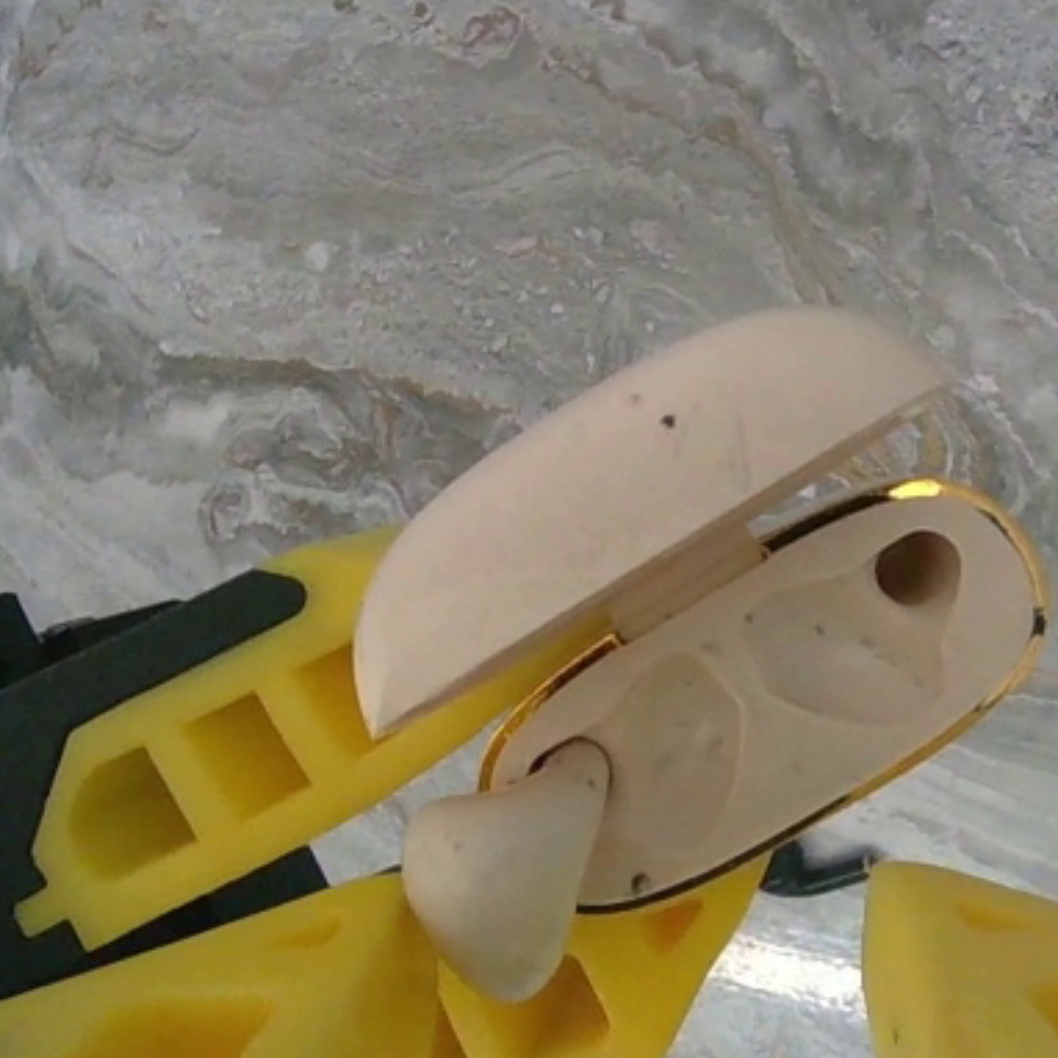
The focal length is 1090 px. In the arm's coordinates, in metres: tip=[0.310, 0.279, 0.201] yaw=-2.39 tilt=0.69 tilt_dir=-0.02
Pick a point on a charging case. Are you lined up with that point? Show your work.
Charging case: at (818, 652)
Going straight down, the gripper lands at: (652, 923)
Offset right in the image ≈ 0.012 m
Offset up in the image ≈ 0.023 m
Image right, in the arm's axes = (cos(yaw), sin(yaw)) = (cos(-2.39), sin(-2.39)) = (-0.731, -0.683)
Image up, in the arm's axes = (-sin(yaw), cos(yaw)) = (0.683, -0.731)
Move = offset right × image right + offset up × image up = 0.012 × (-0.731, -0.683) + 0.023 × (0.683, -0.731) = (0.007, -0.025) m
New position = tip + move = (0.310, 0.279) + (0.007, -0.025) = (0.317, 0.254) m
Length of the move = √(0.007² + (-0.025)²) = 0.026 m
Lined up (within 0.02 m)? 0.026 ≥ 0.02, so no
